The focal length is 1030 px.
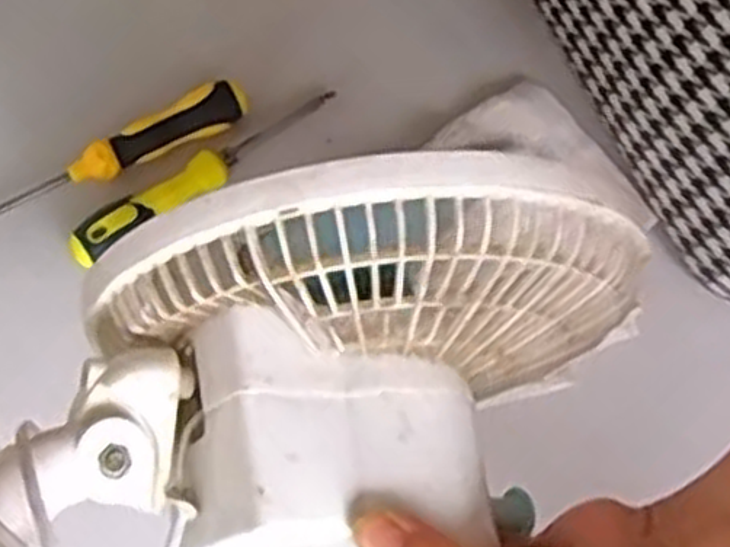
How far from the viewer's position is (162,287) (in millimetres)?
340

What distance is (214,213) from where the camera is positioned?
320 millimetres

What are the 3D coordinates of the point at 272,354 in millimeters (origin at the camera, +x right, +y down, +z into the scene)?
(-31, 26, 344)

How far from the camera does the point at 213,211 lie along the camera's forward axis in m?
0.32

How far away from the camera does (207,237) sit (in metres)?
0.32

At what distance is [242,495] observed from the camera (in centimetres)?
32.8

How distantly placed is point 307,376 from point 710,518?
5.02 inches

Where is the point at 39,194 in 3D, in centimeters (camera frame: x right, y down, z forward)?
(-19.9, -4.8, 60.7)

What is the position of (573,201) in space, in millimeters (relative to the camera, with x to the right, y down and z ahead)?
(65, -24, 340)

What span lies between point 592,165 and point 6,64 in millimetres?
401

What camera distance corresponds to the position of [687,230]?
2.048 feet

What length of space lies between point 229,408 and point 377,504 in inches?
2.18

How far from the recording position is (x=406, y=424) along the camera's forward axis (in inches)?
13.92

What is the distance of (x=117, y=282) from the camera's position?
0.35m

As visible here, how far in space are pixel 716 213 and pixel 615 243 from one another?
0.825ft

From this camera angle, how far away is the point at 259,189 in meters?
0.32
